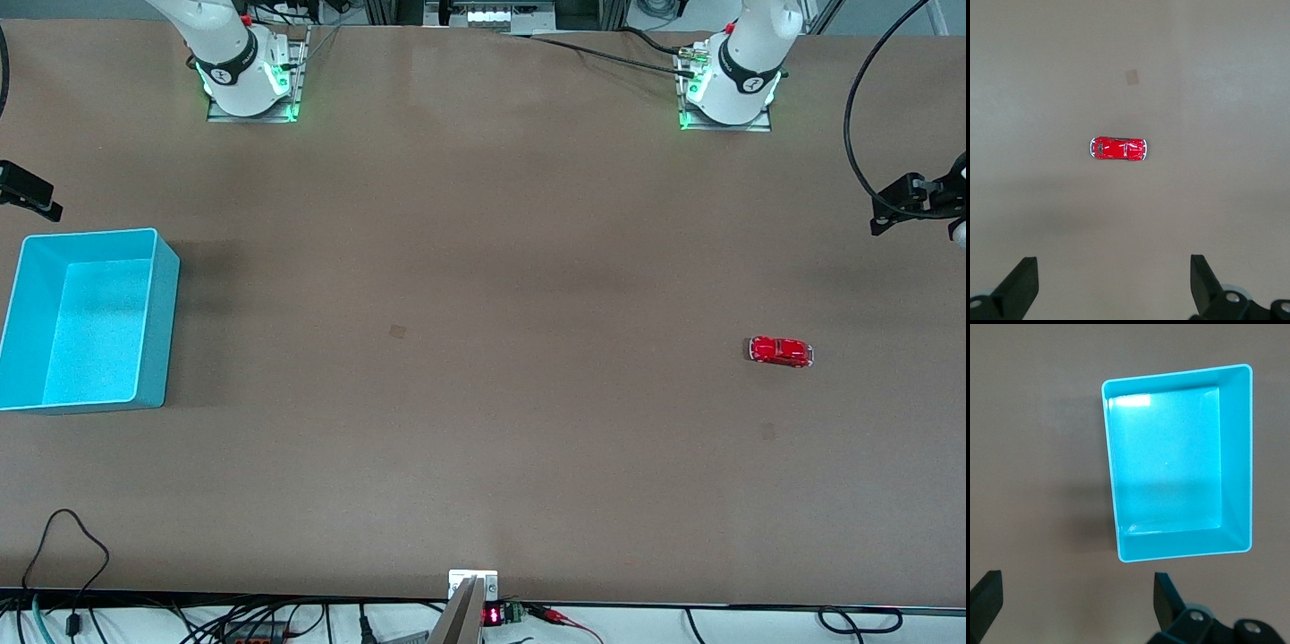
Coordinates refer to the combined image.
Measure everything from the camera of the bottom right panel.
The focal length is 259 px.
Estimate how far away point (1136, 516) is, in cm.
55.4
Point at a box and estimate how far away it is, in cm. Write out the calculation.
Location: (1236, 457)
Opposite edges: (1176, 373), (1193, 555)
Size in the image = √((1193 − 1176)² + (555 − 373)²) = 183 px
Actual size ≈ 32.0 cm
Depth = focal length × actual size ÷ size in the image = 259 × 32.0 ÷ 183 = 45.3 cm
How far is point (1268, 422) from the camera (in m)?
0.513
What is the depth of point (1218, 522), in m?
0.550
